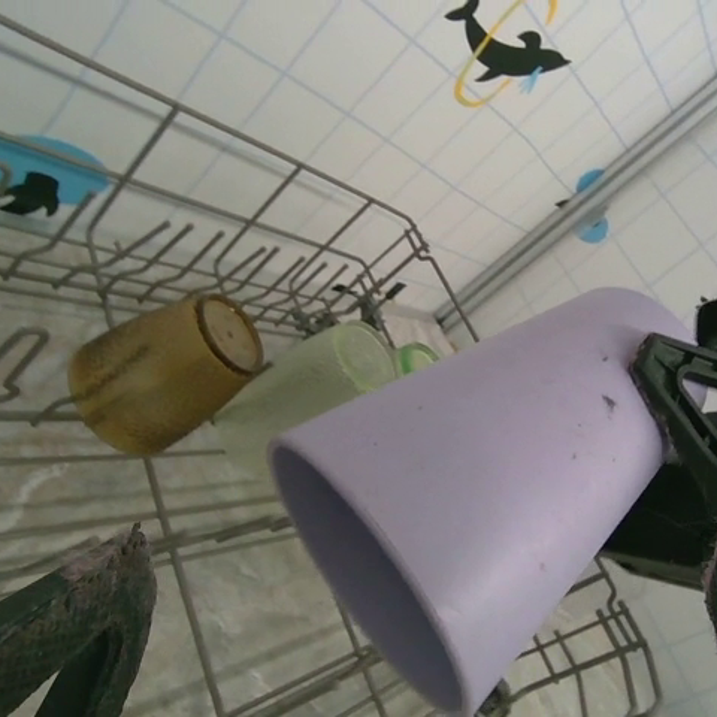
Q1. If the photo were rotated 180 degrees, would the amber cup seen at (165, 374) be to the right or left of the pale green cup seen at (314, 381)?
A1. right

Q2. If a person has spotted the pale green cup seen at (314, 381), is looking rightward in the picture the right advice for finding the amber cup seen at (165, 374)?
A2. no

